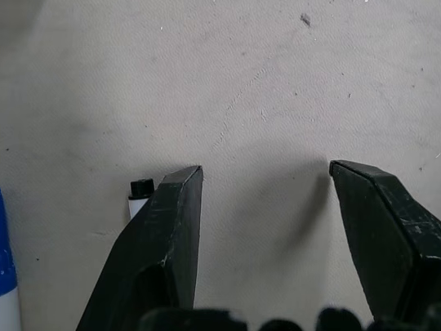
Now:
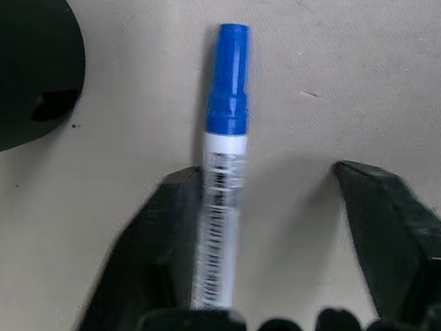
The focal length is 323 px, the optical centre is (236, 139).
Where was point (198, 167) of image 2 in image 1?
on the gripper
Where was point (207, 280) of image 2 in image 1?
out of view
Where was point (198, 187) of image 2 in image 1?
on the gripper
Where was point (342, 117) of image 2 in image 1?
hidden
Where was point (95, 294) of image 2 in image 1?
on the gripper
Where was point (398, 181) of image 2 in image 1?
on the gripper
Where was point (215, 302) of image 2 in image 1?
out of view
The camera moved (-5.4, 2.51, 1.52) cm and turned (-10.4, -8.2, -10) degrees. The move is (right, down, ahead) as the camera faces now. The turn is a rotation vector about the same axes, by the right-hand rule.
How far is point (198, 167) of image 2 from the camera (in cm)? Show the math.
Same point in image 1: it moves with the camera, so can't triangulate
Depth by eye: about 10.9 cm
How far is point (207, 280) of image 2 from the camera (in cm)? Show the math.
Same point in image 1: out of view, so can't triangulate
Depth by eye: about 11.3 cm
